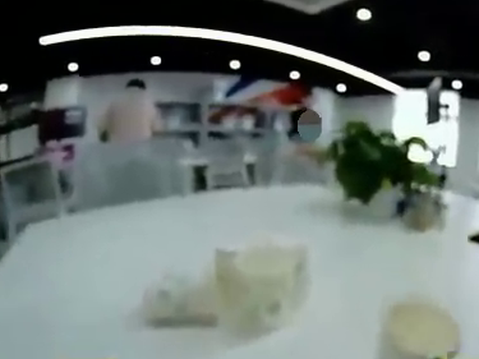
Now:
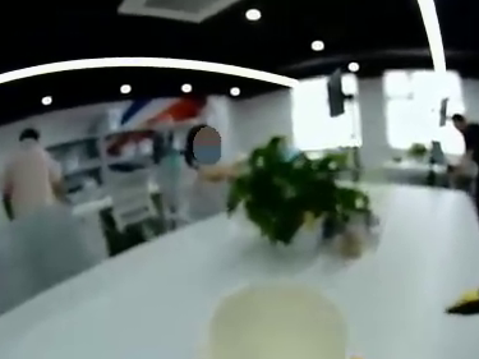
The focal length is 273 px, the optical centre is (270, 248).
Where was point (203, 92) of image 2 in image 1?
[310, 82]
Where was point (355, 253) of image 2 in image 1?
[423, 227]
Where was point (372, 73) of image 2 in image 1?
[474, 95]
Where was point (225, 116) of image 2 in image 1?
[329, 110]
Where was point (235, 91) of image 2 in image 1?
[341, 87]
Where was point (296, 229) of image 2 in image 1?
[375, 192]
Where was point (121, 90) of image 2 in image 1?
[231, 64]
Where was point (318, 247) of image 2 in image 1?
[392, 217]
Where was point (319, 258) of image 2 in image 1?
[391, 224]
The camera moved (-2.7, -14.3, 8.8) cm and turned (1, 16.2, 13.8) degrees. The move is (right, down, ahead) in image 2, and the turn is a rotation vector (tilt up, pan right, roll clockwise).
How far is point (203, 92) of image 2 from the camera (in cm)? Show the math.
Same point in image 1: (310, 82)
Lens distortion: too large to triangulate
Depth by eye ≈ 566.8 cm
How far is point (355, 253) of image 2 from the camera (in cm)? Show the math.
Same point in image 1: (423, 227)
Lens distortion: too large to triangulate
Depth by eye ≈ 72.7 cm
